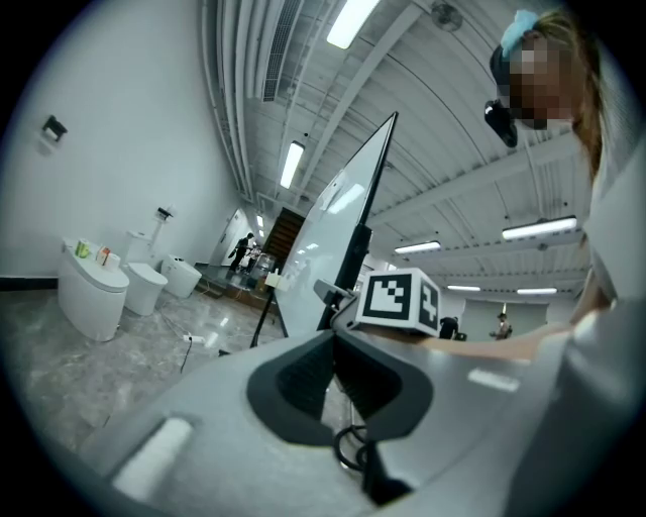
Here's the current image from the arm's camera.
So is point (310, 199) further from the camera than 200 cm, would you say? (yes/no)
yes
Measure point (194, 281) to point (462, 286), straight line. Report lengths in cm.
around 655.2 cm
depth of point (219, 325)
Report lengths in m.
around 1.717 m
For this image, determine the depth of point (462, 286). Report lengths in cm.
around 383.1 cm
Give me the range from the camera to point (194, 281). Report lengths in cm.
around 183.1 cm
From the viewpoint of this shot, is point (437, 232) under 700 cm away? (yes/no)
yes
